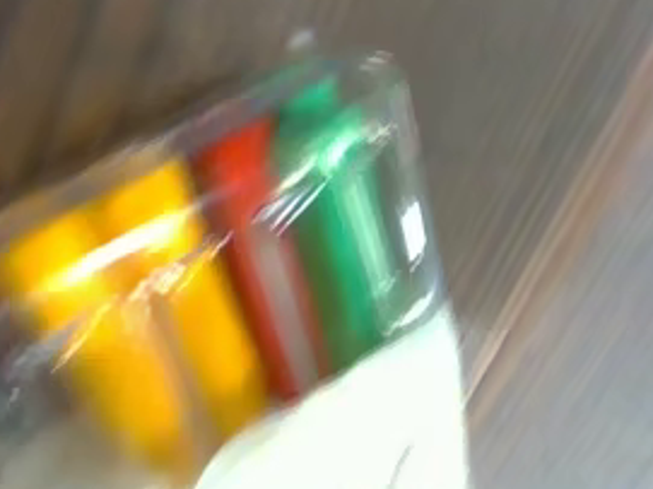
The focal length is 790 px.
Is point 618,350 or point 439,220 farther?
point 618,350

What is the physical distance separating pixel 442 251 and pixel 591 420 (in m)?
0.06

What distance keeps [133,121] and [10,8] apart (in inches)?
0.92

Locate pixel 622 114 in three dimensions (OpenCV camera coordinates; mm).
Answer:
(48, -21, 145)

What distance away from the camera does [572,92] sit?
0.14 metres

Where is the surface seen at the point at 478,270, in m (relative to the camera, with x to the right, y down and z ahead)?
(0.026, 0.005, 0.149)

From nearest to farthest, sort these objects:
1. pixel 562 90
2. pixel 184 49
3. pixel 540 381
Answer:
pixel 184 49, pixel 562 90, pixel 540 381

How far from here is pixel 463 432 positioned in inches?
6.55

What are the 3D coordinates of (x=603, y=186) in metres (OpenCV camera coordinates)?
(0.047, -0.010, 0.150)

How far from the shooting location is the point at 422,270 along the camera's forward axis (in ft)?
0.48

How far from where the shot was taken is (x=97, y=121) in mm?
113

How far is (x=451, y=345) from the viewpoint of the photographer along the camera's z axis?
0.15 metres

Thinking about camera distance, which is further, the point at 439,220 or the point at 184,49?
the point at 439,220

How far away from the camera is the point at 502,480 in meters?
0.18

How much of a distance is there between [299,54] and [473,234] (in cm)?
4.7

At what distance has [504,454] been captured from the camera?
0.570 feet

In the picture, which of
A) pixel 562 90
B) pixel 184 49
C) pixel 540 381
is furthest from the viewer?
pixel 540 381

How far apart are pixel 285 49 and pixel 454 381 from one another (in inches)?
2.96

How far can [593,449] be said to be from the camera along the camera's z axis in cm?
18.2

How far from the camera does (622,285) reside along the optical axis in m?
0.16

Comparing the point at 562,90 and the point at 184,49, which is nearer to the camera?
the point at 184,49

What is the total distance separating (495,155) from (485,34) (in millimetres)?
20

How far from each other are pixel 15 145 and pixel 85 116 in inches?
0.44
